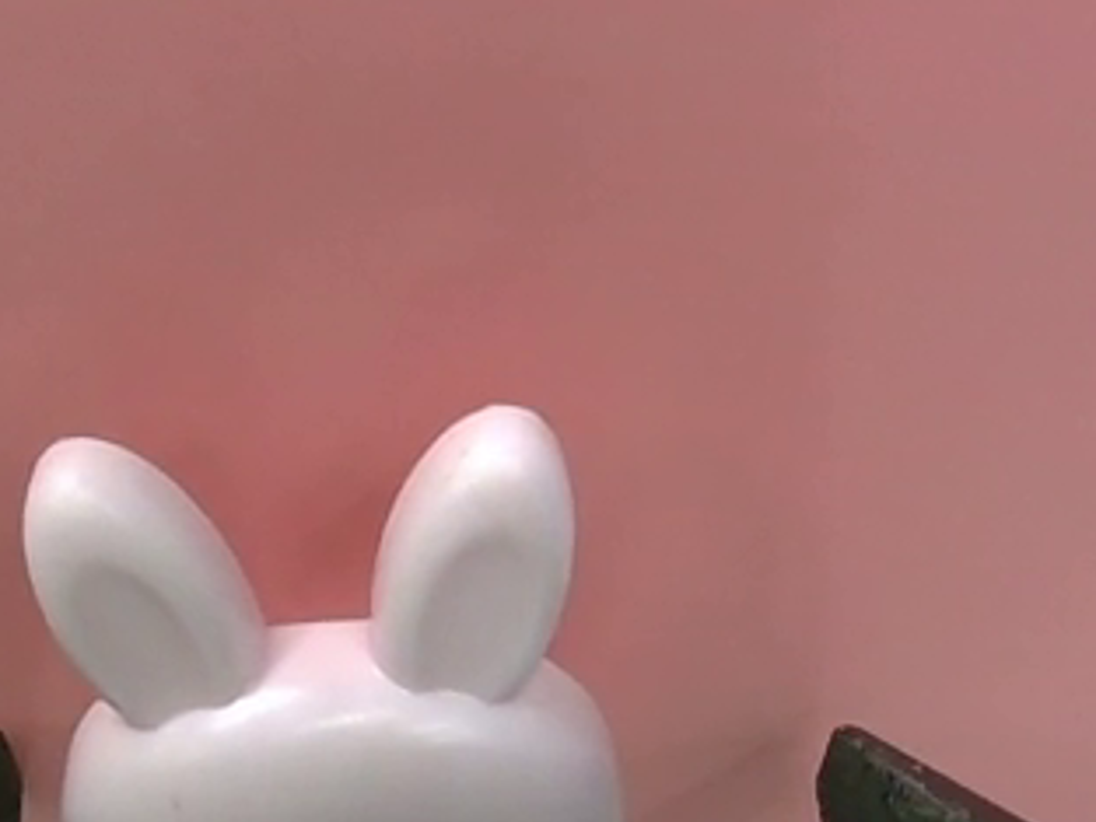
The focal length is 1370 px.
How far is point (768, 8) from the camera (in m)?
0.103
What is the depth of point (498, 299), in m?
0.117
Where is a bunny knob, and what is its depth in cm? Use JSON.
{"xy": [337, 802], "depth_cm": 12.4}
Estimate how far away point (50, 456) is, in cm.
11.0
